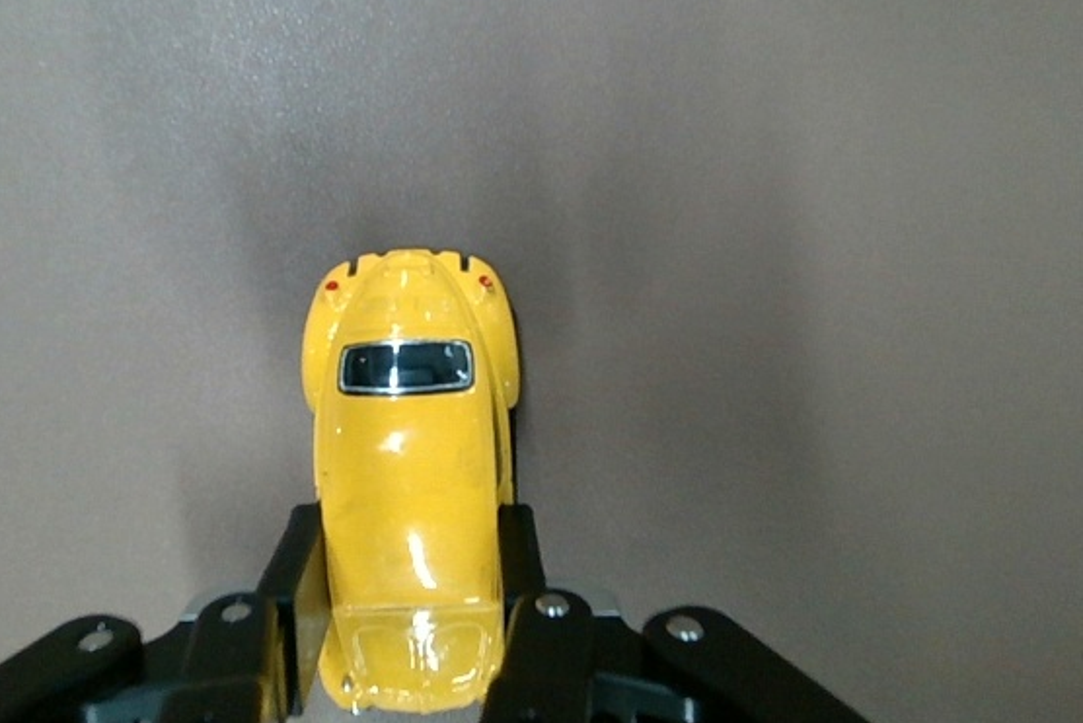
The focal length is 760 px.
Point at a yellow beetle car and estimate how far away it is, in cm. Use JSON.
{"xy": [410, 369], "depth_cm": 14.4}
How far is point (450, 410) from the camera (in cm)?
14.4
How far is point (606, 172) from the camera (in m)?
0.176
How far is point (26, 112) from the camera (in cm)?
16.7
